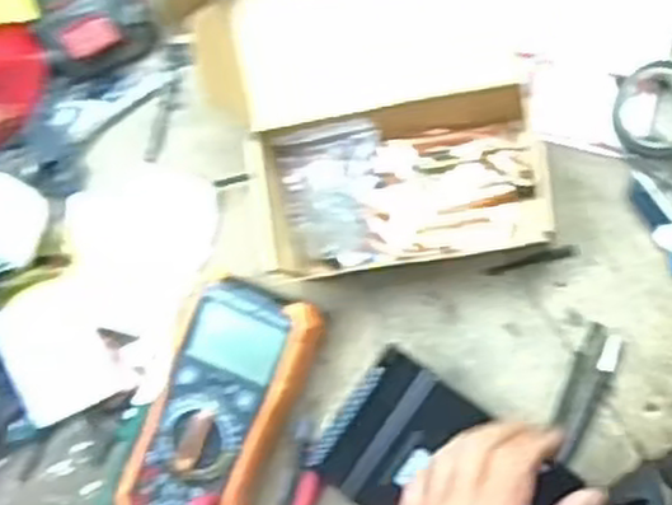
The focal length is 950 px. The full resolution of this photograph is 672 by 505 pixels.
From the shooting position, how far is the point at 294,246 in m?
0.661

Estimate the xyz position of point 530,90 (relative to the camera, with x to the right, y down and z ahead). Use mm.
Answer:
(134, -110, 638)

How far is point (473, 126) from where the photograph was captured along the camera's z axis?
2.085 ft

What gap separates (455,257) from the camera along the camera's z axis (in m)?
0.643

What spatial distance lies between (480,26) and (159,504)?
0.382 meters

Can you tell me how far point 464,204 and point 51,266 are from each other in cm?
29.3

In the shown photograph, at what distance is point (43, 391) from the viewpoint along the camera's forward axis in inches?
26.46

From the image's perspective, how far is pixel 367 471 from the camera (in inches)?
24.40

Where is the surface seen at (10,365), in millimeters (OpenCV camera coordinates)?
(-207, 76, 668)

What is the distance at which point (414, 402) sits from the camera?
0.612 metres

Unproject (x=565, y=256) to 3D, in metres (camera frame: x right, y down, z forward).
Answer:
(0.157, 0.003, 0.626)

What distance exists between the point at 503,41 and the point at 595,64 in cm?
6.4

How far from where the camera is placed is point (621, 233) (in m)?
0.615

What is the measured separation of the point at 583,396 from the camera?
0.600 m

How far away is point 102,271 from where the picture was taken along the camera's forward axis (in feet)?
2.307

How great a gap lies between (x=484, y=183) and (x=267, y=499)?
0.259m
